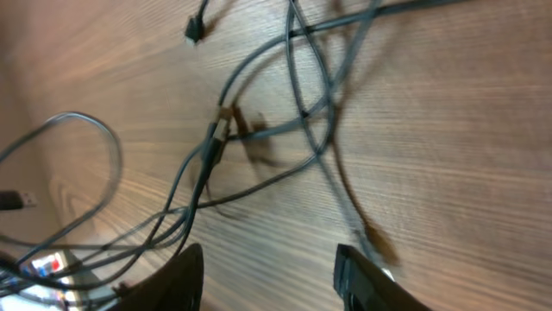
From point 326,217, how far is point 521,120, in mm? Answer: About 101 mm.
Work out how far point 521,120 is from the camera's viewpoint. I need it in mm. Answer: About 100 mm.
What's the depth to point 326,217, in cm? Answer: About 16.7 cm.
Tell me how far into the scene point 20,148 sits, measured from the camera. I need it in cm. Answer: About 67.8 cm.
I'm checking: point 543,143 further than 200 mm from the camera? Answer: No.
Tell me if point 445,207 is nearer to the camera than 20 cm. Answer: Yes.
